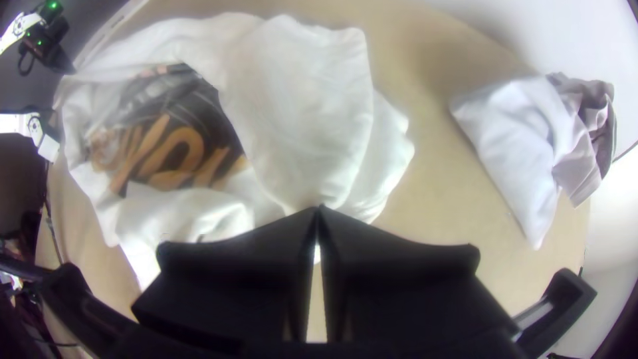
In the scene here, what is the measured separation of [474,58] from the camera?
0.813ft

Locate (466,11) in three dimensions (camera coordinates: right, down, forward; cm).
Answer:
(31.7, -30.3, 34.4)

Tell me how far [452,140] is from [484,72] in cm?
13.9

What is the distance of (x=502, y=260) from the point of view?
14.7cm

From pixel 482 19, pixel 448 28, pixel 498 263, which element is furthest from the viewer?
pixel 482 19

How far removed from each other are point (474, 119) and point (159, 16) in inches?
25.49

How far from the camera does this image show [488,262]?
14.9cm

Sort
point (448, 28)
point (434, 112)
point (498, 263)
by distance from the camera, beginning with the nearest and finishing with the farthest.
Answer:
point (498, 263), point (434, 112), point (448, 28)

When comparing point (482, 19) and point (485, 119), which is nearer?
point (485, 119)

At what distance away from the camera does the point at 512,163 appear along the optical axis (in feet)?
0.46

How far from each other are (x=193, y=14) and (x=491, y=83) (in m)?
0.53

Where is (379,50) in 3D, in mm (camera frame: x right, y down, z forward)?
(75, -127, 256)

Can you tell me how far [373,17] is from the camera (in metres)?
0.29

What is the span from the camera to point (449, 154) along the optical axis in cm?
19.5

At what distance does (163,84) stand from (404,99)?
0.912ft

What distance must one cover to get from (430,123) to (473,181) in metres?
0.07

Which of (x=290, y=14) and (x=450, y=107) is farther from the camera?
(x=290, y=14)

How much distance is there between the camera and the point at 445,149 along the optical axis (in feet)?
0.65

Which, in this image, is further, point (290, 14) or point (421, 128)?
point (290, 14)

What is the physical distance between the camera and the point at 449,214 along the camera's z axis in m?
0.17

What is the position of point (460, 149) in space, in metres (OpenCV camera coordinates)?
(0.139, -0.003, 0.196)

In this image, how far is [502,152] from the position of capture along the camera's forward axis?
0.15 metres

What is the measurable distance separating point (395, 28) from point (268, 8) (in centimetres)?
20.6
